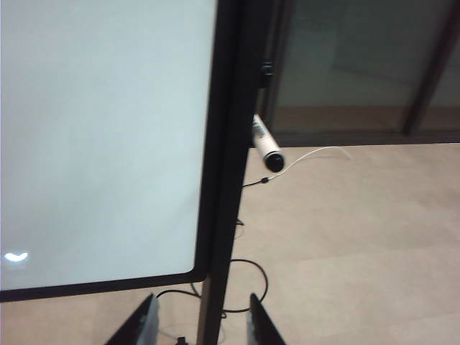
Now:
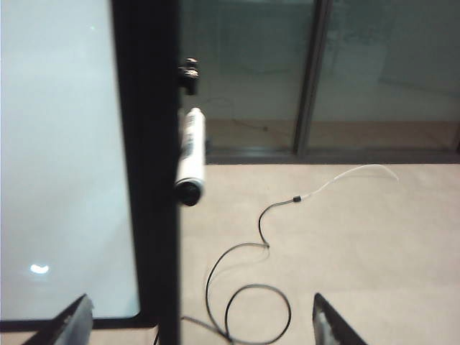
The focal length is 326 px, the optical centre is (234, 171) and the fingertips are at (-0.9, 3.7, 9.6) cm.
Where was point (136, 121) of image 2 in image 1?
[224, 111]
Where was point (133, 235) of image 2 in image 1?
[200, 203]
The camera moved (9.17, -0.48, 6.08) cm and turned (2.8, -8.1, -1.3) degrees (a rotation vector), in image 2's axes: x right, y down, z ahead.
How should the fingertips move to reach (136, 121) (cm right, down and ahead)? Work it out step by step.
Same point in image 1: (224, 111)
Lens distortion: small
With the camera's turn undone = (224, 111) rotated by (-2.8, 8.1, 1.3) degrees = (271, 127)
Disparity in x = 271 - 136 = 135 px
Pixels from centre = 271 - 234 = 37 px
Depth = (focal length * move right - pixels from centre * move ahead) / disparity = (326 * 9.17 - 37 * 6.08) / 135 = (2989.42 - 224.96) / 135 = 2764.46 / 135 = 20.5 cm
Right of the camera = (x - centre x) * depth / focal length = (136 - 234) * 20.5 / 326 = -6.2 cm
Down from the camera = (y - centre y) * depth / focal length = (121 - 171) * 20.5 / 326 = -3.1 cm
From the fingertips = (right, down, depth) - fingertips = (-6.2, -3.1, 20.5) - (-0.9, 3.7, 9.6) = (-5.3, -6.8, 10.9) cm
Between the fingers? no
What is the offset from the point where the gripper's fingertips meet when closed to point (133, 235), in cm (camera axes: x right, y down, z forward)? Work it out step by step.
Same point in image 1: (200, 203)
Lens distortion: small
With the camera's turn undone = (200, 203) rotated by (-2.8, 8.1, 1.3) degrees = (245, 219)
Disparity in x = 245 - 133 = 112 px
Pixels from centre = 245 - 234 = 11 px
Depth = (focal length * move right - pixels from centre * move ahead) / disparity = (326 * 9.17 - 11 * 6.08) / 112 = (2989.42 - 66.88) / 112 = 2922.54 / 112 = 26.1 cm
Right of the camera = (x - centre x) * depth / focal length = (133 - 234) * 26.1 / 326 = -8.1 cm
Down from the camera = (y - centre y) * depth / focal length = (235 - 171) * 26.1 / 326 = 5.1 cm
From the fingertips = (right, down, depth) - fingertips = (-8.1, 5.1, 26.1) - (-0.9, 3.7, 9.6) = (-7.2, 1.4, 16.5) cm
Between the fingers? no
